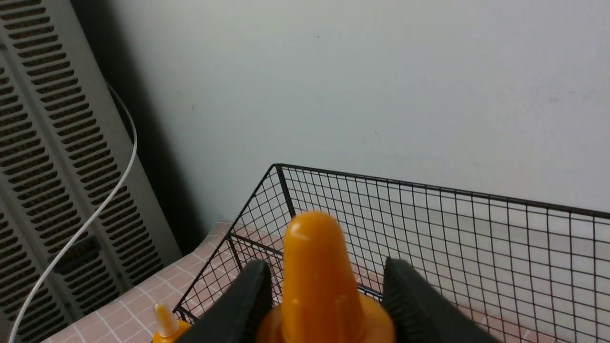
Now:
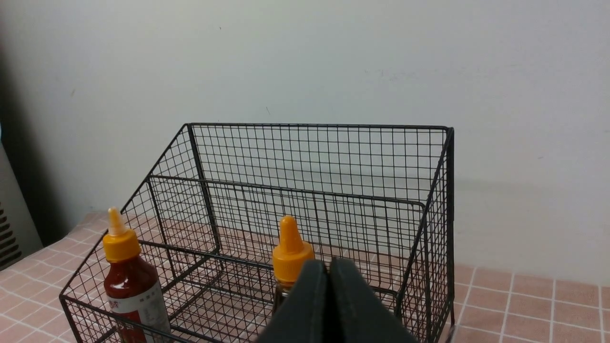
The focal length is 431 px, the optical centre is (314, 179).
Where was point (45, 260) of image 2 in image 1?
[169, 279]
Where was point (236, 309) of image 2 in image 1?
out of view
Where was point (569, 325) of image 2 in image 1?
out of view
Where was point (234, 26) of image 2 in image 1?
[334, 41]
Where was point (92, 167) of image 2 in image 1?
[213, 184]
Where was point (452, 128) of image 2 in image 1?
out of view
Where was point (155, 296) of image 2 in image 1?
out of view
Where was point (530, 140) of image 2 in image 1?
out of view
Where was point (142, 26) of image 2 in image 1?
[241, 44]
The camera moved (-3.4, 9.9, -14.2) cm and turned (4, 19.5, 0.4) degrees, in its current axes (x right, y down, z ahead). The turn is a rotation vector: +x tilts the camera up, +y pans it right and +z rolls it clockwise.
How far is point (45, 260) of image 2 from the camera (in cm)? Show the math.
In image 1: (169, 279)
Lens distortion: small
With the camera's turn undone = (169, 279) rotated by (-4, -19.5, -0.4) degrees = (-29, 338)
Parallax in y = 338 - 260 = 78 px
Pixels from centre = 338 - 179 = 159 px
Depth = (focal length · move down - pixels from centre · move ahead) / parallax = (431 · 9.9 - 159 · (-14.2)) / 78 = (4266.9 - (-2257.8)) / 78 = 6524.7 / 78 = 83.6 cm
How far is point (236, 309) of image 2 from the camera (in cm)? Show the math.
In image 1: out of view, so can't triangulate
Depth by eye ≈ 58.6 cm
